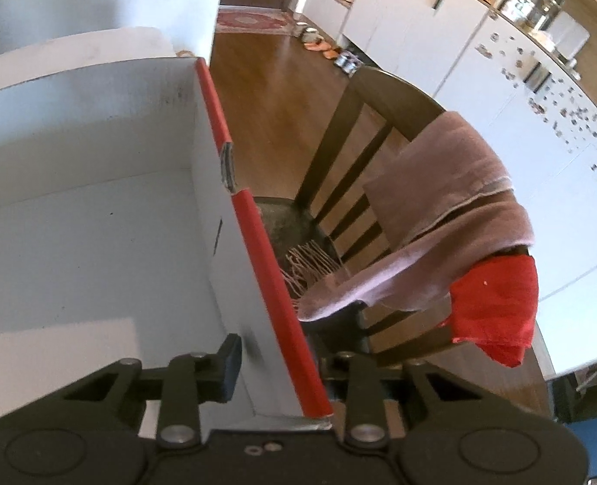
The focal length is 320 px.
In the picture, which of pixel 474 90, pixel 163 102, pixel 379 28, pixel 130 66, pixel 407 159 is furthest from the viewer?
pixel 379 28

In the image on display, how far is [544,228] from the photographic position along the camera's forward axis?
1.231 metres

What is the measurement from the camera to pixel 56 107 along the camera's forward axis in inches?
6.21

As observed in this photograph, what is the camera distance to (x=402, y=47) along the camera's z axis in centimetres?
172.1

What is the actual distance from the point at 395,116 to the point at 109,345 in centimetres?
50.8

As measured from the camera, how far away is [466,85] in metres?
1.433

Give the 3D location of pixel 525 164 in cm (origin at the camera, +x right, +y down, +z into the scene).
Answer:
(110.0, -39.9, 126.1)

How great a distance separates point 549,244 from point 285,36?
92.27 inches

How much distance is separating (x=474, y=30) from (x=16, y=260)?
194.0 centimetres

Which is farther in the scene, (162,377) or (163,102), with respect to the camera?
(163,102)

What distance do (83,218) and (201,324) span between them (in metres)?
0.127

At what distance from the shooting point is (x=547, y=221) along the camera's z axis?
120.9 cm

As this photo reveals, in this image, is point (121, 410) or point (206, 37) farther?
point (206, 37)

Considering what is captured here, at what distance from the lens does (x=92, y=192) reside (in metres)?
0.224

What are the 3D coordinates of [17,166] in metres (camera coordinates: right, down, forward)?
(-0.210, -0.064, 0.172)

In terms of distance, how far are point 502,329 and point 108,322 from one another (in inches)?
15.02

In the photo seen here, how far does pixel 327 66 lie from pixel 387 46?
48.0 cm

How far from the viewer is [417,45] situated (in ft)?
5.297

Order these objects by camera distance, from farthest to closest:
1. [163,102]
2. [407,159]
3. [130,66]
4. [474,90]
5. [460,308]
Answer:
[474,90]
[407,159]
[460,308]
[163,102]
[130,66]

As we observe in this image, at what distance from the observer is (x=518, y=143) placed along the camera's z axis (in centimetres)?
126.2

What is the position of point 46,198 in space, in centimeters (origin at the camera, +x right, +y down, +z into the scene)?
(-20.6, -4.2, 20.7)

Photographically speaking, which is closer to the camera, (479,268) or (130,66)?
(130,66)

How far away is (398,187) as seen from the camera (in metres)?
0.486
